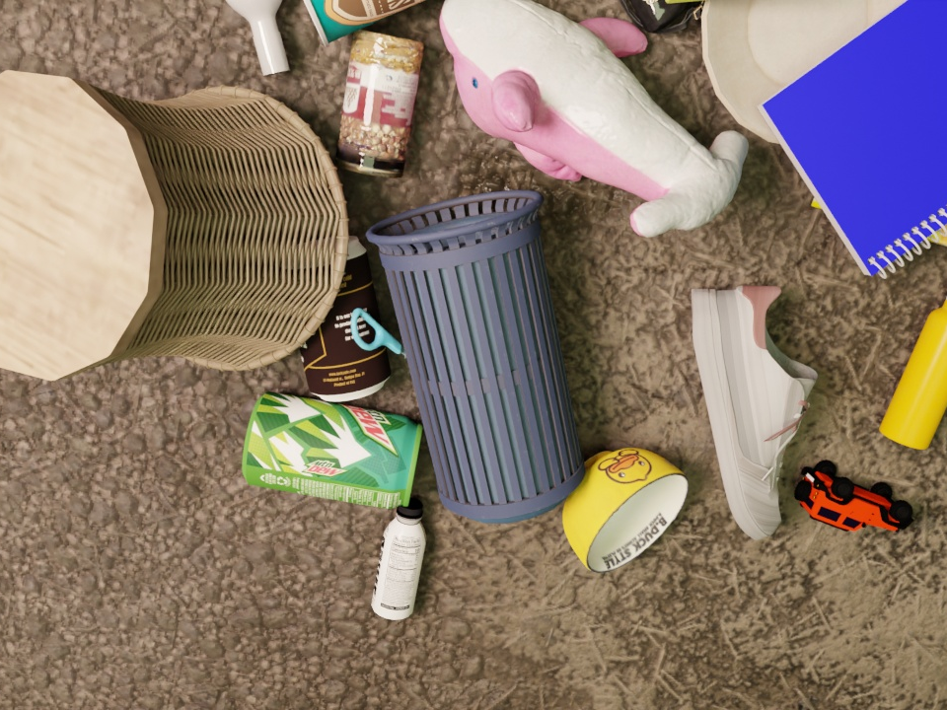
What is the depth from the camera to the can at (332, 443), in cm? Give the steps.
Opposite edges: (244, 436), (416, 468)
Actual span across the view ~ 15.3 cm
Span in pixels = sqrt((416 - 244)**2 + (468 - 436)**2) = 175 px
Focal length ~ 910 px
Distance = focal length * actual span / span in pixels = 910 * 15.3 / 175 = 79.6 cm
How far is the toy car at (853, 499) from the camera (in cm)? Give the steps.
Opposite edges: (798, 480), (909, 525)
Actual span across the view ~ 10.9 cm
Span in pixels = sqrt((909 - 798)**2 + (525 - 480)**2) = 120 px
Distance = focal length * actual span / span in pixels = 910 * 10.9 / 120 = 82.7 cm
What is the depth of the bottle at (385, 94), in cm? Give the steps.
Opposite edges: (388, 34), (367, 174)
Actual span across the view ~ 11.2 cm
Span in pixels = sqrt((388 - 367)**2 + (174 - 34)**2) = 142 px
Distance = focal length * actual span / span in pixels = 910 * 11.2 / 142 = 71.8 cm
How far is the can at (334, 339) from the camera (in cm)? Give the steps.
Opposite edges: (349, 236), (379, 389)
Actual span across the view ~ 13.2 cm
Span in pixels = sqrt((379 - 349)**2 + (389 - 236)**2) = 156 px
Distance = focal length * actual span / span in pixels = 910 * 13.2 / 156 = 77.0 cm
